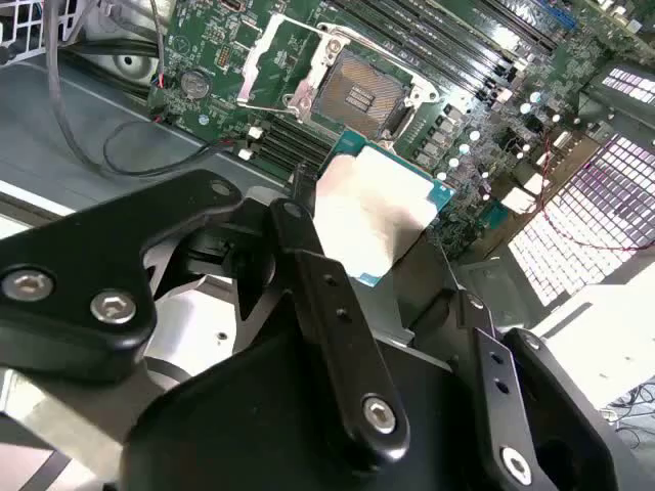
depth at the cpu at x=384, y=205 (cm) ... 16.4
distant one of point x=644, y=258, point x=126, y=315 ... point x=644, y=258
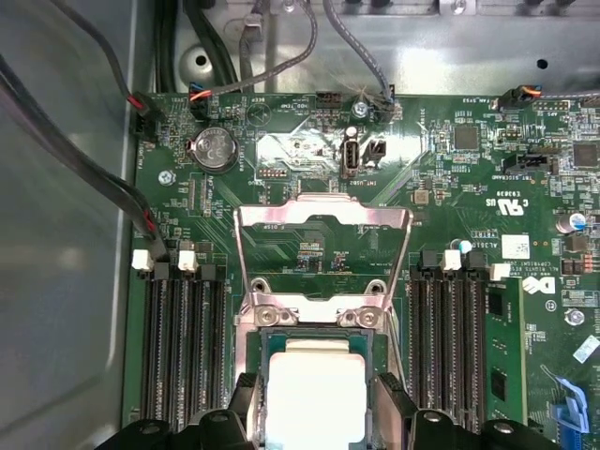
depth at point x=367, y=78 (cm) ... 19.8
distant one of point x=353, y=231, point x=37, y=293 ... point x=353, y=231
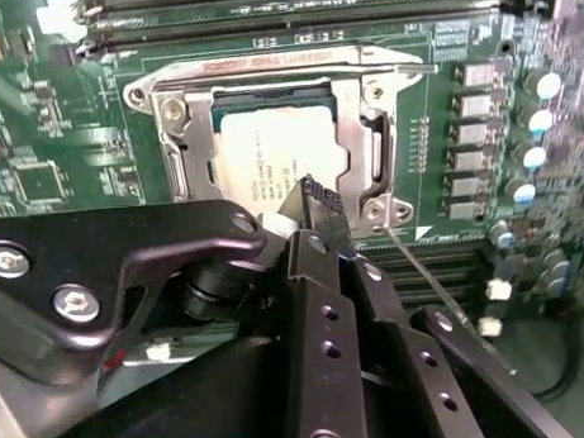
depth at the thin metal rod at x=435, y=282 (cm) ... 21.4
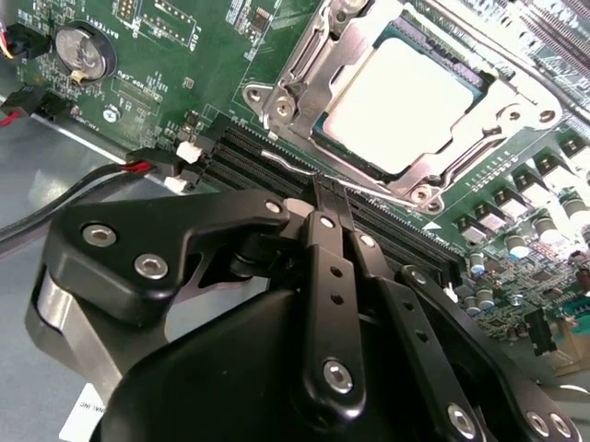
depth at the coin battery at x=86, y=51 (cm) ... 14.0
